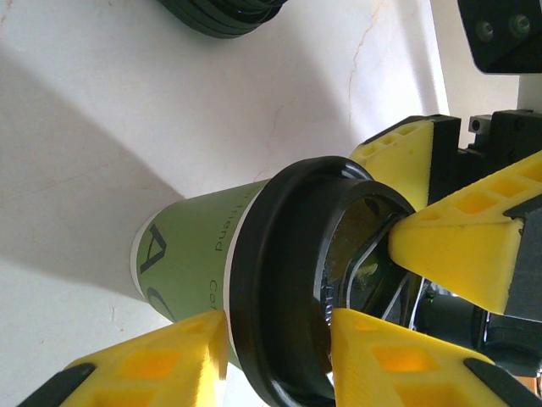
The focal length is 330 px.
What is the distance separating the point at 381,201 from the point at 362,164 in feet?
0.230

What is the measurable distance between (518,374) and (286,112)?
34.9 centimetres

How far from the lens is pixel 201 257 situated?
11.6 cm

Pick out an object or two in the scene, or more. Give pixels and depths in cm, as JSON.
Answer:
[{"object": "green-sided paper cup", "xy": [196, 246], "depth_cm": 12.1}]

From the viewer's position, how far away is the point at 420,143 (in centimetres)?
17.9

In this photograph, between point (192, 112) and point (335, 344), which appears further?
point (192, 112)

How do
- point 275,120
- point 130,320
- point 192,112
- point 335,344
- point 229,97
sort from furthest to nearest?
point 275,120
point 229,97
point 192,112
point 130,320
point 335,344

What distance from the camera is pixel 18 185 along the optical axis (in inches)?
5.56

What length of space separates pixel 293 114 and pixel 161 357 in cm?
22.9

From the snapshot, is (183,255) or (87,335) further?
(87,335)

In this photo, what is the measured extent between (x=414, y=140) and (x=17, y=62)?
0.192 m

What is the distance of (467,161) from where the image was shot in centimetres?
18.7

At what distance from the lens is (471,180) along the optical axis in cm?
18.7

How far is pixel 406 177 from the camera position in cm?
18.5

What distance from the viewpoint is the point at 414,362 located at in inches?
2.78

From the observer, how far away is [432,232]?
109 mm

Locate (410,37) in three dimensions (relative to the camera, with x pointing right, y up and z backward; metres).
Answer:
(0.188, 0.223, -0.446)

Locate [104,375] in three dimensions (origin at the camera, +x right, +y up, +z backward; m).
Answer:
(-0.031, -0.032, -0.060)
